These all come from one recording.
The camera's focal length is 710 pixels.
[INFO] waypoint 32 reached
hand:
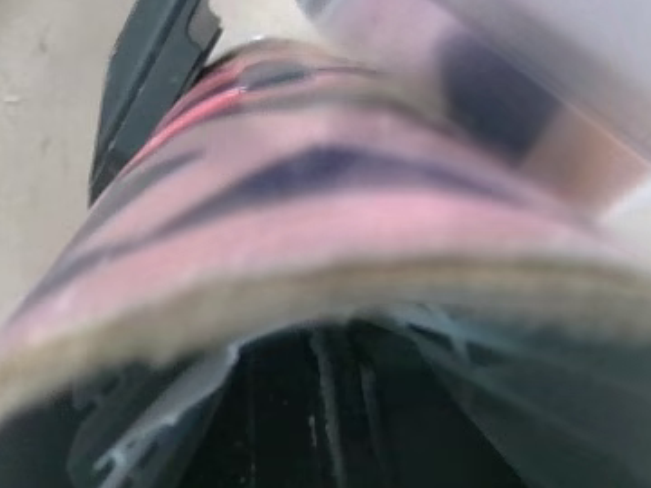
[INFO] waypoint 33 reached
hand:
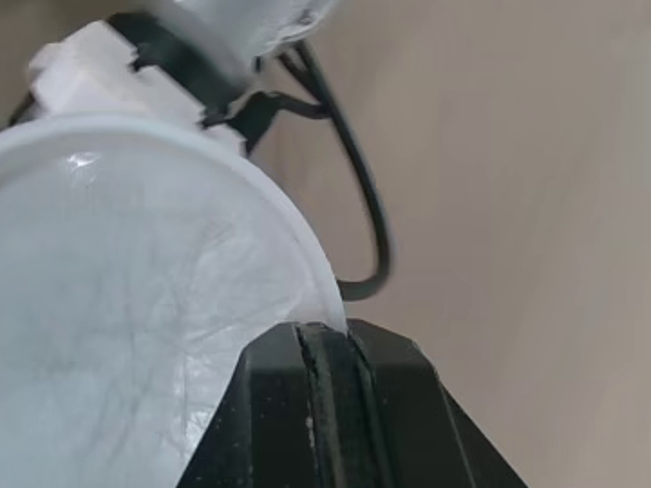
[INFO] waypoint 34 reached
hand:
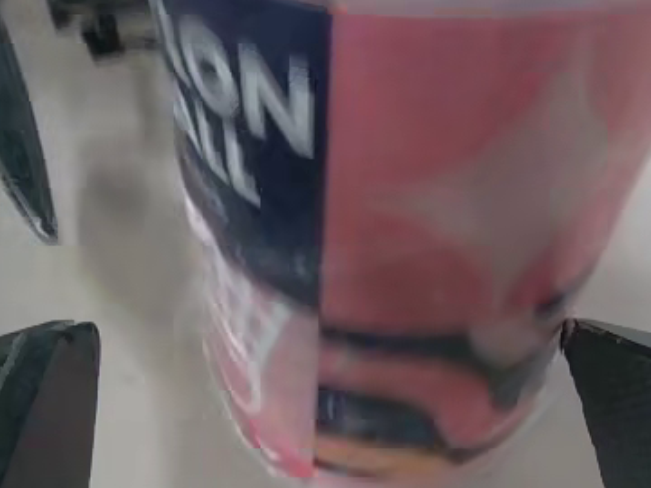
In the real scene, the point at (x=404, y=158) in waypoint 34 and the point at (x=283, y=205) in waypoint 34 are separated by 16 mm, point to point.
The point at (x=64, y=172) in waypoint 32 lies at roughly 168 mm from the camera.
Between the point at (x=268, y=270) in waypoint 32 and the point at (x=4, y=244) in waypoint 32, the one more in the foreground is the point at (x=268, y=270) in waypoint 32.
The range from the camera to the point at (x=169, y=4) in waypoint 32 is 118 mm.
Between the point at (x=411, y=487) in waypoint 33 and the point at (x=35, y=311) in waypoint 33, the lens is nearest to the point at (x=411, y=487) in waypoint 33.
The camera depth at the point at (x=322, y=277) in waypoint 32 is 61 mm.
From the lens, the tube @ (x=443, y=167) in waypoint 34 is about 69 mm away.
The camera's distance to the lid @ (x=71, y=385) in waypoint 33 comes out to 101 mm.
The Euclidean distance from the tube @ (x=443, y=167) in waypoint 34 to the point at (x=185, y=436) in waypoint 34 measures 82 mm.
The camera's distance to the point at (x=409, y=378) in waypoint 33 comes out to 75 mm.
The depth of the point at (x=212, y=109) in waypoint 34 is 75 mm.
